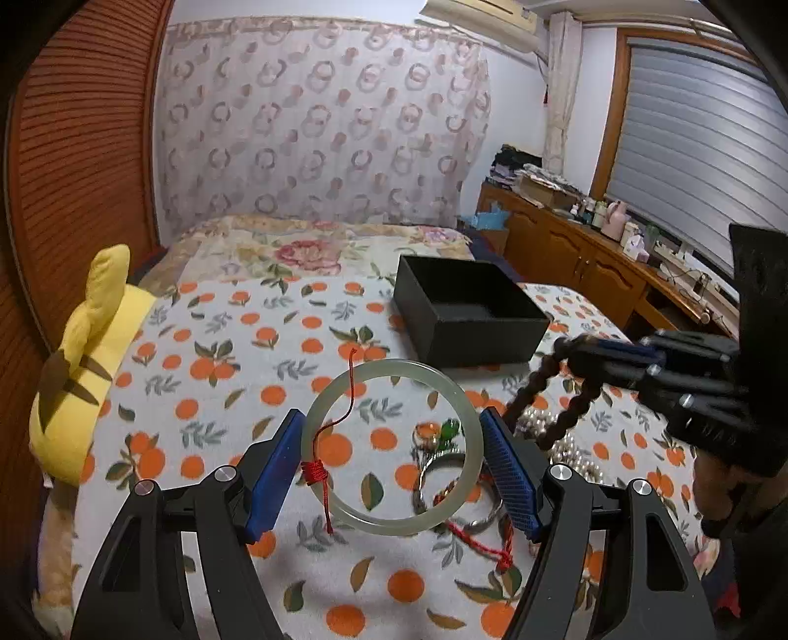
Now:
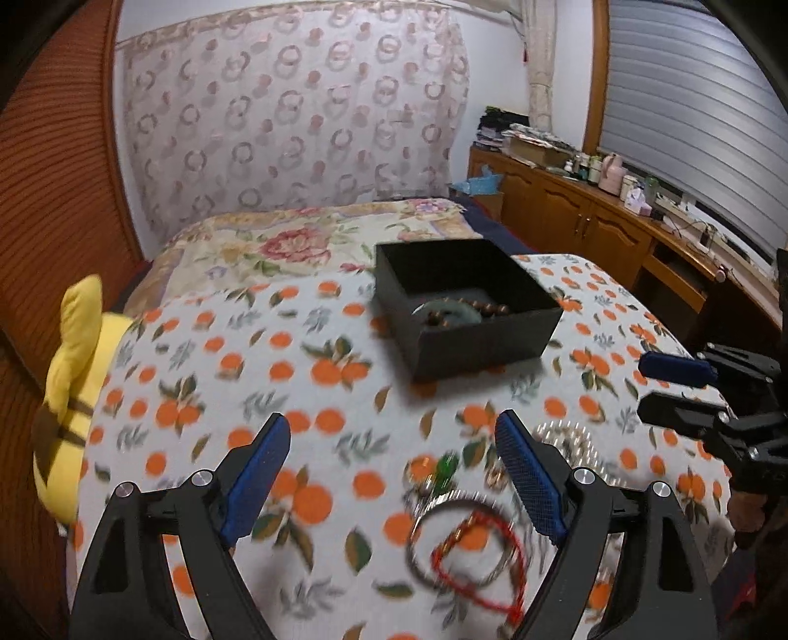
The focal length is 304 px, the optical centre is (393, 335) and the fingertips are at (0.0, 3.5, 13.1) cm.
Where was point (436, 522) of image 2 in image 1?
[438, 473]
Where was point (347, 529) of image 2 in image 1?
[363, 474]
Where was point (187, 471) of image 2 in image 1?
[218, 419]
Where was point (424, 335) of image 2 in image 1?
[439, 323]
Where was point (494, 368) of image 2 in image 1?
[490, 365]
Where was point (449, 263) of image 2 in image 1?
[460, 279]
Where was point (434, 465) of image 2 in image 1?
[438, 428]
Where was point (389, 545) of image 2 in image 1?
[399, 489]
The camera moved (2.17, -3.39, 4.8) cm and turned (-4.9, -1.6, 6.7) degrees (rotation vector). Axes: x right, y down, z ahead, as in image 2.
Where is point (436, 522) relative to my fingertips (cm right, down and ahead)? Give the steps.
In image 1: (438, 473)
Lens distortion: too large to triangulate
Estimated depth: about 15.1 cm
Right of the camera: about 2.5 cm
Down from the camera: about 10.9 cm
From the fingertips = (right, down, depth) - fingertips = (2.5, 10.9, 15.1) - (0.0, 3.5, 13.1) = (2.5, 7.4, 2.0) cm
Is that point where the fingertips would close? no
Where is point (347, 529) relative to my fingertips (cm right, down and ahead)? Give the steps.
In image 1: (363, 474)
Lens distortion: too large to triangulate
Estimated depth: about 14.5 cm
Right of the camera: about -2.6 cm
Down from the camera: about 11.1 cm
From the fingertips = (right, down, depth) - fingertips = (-2.6, 11.1, 14.5) - (0.0, 3.5, 13.1) = (-2.6, 7.6, 1.4) cm
Is that point where the fingertips would close? no
